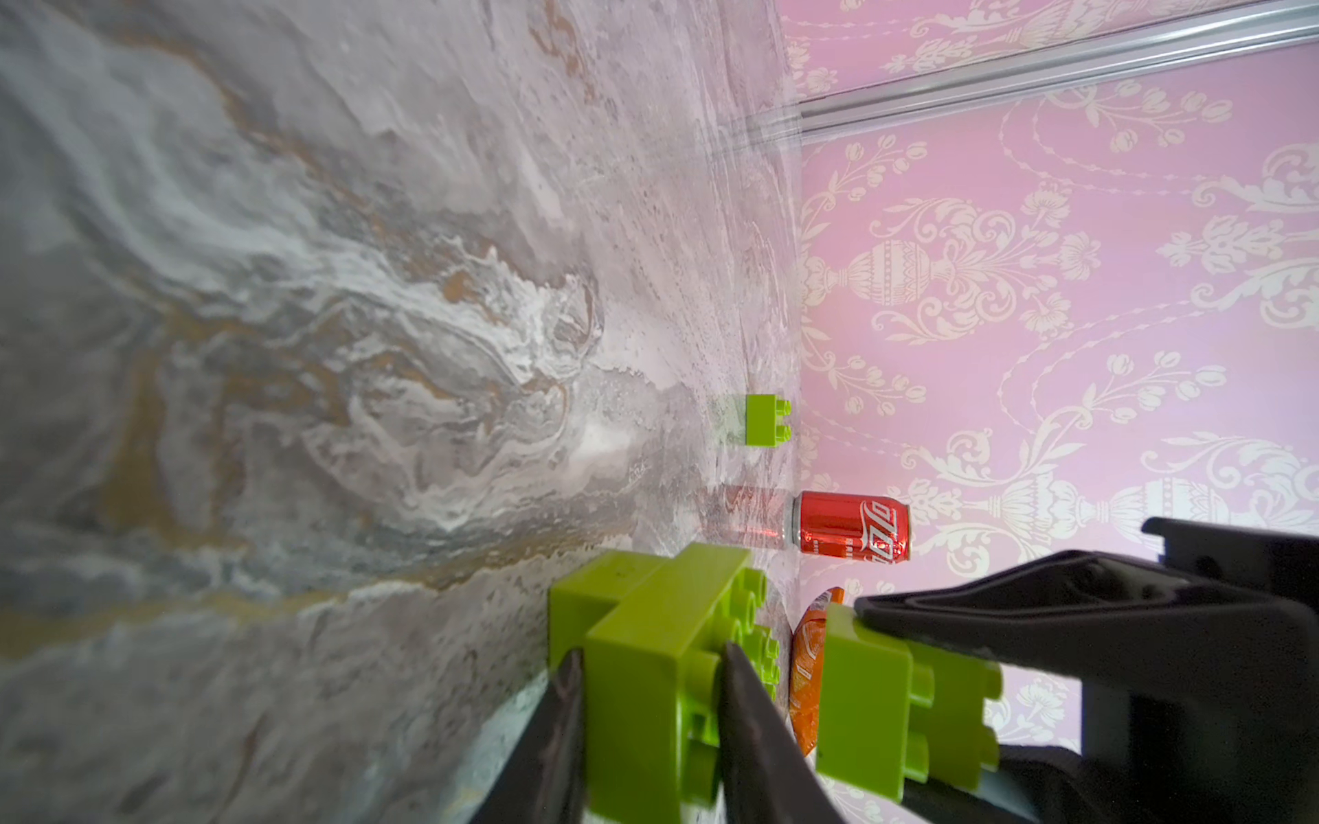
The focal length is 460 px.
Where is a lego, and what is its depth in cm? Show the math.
Position in the image: (767, 407)
Edge pixels: (768, 447), (769, 395)
Span in the image = √((769 - 768)² + (447 - 395)²) = 52 px
Physical span ≈ 3.1 cm
Depth = focal length × physical span / span in the image = 460 × 3.1 / 52 = 27.4 cm
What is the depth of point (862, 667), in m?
0.11
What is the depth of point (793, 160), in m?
0.53
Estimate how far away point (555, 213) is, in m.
0.11
